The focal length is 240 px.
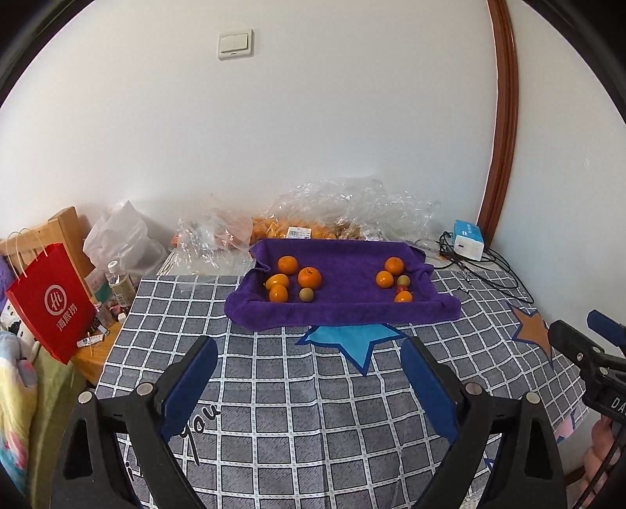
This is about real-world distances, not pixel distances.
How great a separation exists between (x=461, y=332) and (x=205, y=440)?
424 millimetres

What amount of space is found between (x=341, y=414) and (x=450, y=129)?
29.39 inches

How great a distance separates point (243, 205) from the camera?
0.631 m

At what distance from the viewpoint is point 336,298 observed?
420 mm

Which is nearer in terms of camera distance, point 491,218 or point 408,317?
point 408,317

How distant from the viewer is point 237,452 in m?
0.205

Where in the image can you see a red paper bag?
(51, 302)

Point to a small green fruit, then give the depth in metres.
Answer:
(306, 295), 0.402 metres

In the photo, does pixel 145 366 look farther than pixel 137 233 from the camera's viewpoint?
No

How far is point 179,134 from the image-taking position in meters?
0.501

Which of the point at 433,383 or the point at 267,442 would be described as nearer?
the point at 433,383

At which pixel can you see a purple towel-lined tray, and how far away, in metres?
(344,309), 0.361 metres

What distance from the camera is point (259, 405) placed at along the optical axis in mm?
256

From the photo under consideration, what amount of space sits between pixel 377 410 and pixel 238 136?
0.641 m

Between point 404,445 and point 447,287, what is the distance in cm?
34.7

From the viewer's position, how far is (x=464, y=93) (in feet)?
1.472

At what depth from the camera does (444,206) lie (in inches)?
25.93

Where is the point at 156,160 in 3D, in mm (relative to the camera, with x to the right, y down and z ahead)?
(-433, -315, 530)

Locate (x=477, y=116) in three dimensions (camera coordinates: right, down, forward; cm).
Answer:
(51.7, -47.8, 48.5)

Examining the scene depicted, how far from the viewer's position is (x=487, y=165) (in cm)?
57.4
